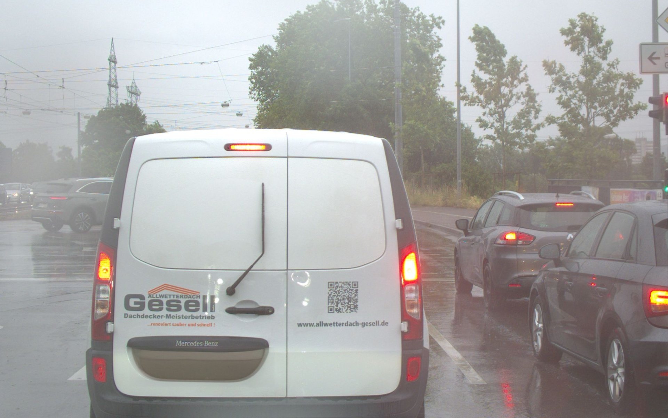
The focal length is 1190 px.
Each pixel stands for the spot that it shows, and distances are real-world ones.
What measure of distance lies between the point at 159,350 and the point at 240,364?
0.40 meters

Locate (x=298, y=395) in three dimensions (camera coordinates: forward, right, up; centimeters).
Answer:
(573, -16, -91)

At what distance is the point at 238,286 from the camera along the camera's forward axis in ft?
19.0

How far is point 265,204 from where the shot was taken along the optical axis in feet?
18.9

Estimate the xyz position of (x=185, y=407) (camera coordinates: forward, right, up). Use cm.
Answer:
(575, -70, -97)

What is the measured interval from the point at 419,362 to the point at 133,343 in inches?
55.0

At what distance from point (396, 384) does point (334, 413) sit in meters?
0.35

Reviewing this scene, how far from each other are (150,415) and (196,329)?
0.46m

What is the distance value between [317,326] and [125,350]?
0.94m

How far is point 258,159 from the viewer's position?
6.29m

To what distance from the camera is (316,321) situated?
576cm

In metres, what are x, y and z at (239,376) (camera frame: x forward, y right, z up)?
(5.71, -0.44, -0.82)

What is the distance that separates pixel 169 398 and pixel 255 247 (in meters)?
0.83

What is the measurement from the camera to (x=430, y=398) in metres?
5.79

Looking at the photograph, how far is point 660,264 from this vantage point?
24.9 ft

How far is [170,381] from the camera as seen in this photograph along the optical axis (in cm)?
577

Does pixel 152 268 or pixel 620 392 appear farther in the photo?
pixel 620 392

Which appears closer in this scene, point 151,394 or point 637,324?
point 151,394

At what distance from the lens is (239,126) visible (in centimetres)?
578

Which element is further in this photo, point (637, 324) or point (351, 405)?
point (637, 324)

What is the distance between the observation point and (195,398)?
18.8 feet
